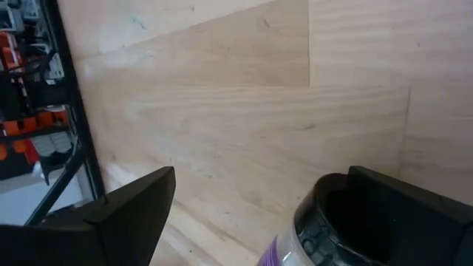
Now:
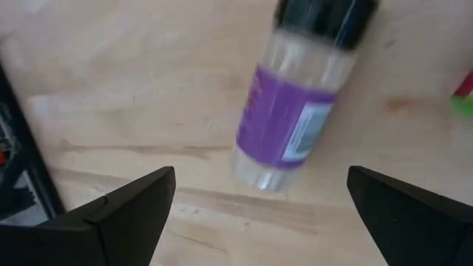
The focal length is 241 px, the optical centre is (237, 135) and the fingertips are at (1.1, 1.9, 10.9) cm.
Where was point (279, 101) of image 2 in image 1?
out of view
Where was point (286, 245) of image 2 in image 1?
out of view
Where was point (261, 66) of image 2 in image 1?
[277, 243]
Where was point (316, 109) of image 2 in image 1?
out of view
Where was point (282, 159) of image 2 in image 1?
out of view
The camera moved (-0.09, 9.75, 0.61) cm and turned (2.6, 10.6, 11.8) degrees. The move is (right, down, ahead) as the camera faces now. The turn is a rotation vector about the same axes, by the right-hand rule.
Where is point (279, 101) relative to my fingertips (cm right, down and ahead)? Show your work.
Same point in image 1: out of view, so can't triangulate
Depth by eye ≈ 11.8 cm
Right of the camera = (x - centre x) × depth / focal length = (279 - 237) × 11.8 / 241 = 2.1 cm
Down from the camera = (y - centre y) × depth / focal length = (101 - 135) × 11.8 / 241 = -1.7 cm
From the fingertips = (right, down, depth) - fingertips = (2.1, -1.7, 11.8) - (1.1, 1.9, 10.9) = (1.0, -3.6, 0.9) cm
Is that point where the fingertips would close? no
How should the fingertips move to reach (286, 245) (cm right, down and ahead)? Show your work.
Same point in image 1: out of view, so can't triangulate
Depth by eye ≈ 21.1 cm
Right of the camera ≈ 4.3 cm
Down from the camera ≈ 9.8 cm
From the fingertips = (right, down, depth) - fingertips = (4.3, 9.8, 21.1) - (1.1, 1.9, 10.9) = (3.2, 7.9, 10.2) cm
Is that point where the fingertips would close? no
